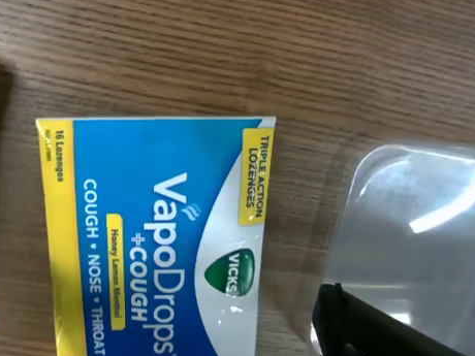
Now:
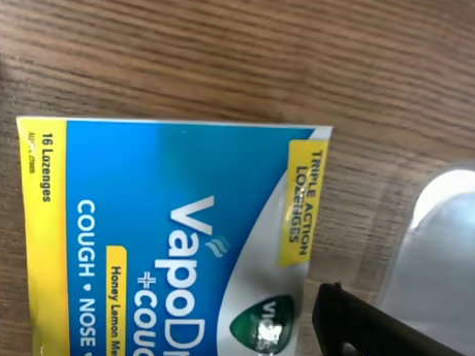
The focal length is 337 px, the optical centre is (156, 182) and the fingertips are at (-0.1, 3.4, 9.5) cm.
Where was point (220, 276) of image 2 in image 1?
[194, 234]
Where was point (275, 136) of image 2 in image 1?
[231, 126]
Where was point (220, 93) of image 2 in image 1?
[194, 92]
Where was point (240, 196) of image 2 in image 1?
[206, 172]
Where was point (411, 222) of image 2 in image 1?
[354, 191]
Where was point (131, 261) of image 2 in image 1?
[126, 225]
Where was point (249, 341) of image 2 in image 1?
[220, 285]
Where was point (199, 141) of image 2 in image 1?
[173, 132]
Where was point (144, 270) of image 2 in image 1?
[135, 232]
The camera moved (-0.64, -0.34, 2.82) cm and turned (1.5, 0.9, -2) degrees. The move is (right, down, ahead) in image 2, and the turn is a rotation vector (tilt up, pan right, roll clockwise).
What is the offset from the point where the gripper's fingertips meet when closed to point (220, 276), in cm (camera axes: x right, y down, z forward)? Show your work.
Same point in image 1: (194, 234)
Lens distortion: small
With the camera's turn undone = (194, 234) rotated by (-1.5, -0.9, 2) degrees = (187, 244)
Shift in x = 187 − 220 = -33 px
Pixels from centre = 187 − 156 = 31 px
Depth = (focal length × move right − pixels from centre × move ahead) ÷ shift = (337 × (-0.64) − 31 × 2.82) ÷ (-33) = (-215.68 − 87.42) ÷ (-33) = -303.1 ÷ (-33) = 9.2 cm
Right of the camera = (x − centre x) × depth ÷ focal length = (220 − 156) × 9.2 ÷ 337 = 1.7 cm
Down from the camera = (y − centre y) × depth ÷ focal length = (276 − 182) × 9.2 ÷ 337 = 2.6 cm
Offset = (right, down, depth) − fingertips = (1.7, 2.6, 9.2) − (-0.1, 3.4, 9.5) = (1.8, -0.8, -0.3) cm
Between the fingers? yes
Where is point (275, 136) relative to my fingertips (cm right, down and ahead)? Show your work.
Same point in image 1: (231, 126)
Lens distortion: small
With the camera's turn undone = (231, 126) rotated by (-1.5, -0.9, 2) degrees = (227, 138)
Shift in x = 227 − 275 = -48 px
Pixels from centre = 227 − 156 = 71 px
Depth = (focal length × move right − pixels from centre × move ahead) ÷ shift = (337 × (-0.64) − 71 × 2.82) ÷ (-48) = (-215.68 − 200.22) ÷ (-48) = -415.9 ÷ (-48) = 8.7 cm
Right of the camera = (x − centre x) × depth ÷ focal length = (275 − 156) × 8.7 ÷ 337 = 3.1 cm
Down from the camera = (y − centre y) × depth ÷ focal length = (136 − 182) × 8.7 ÷ 337 = -1.2 cm
Offset = (right, down, depth) − fingertips = (3.1, -1.2, 8.7) − (-0.1, 3.4, 9.5) = (3.2, -4.6, -0.8) cm
Between the fingers? no
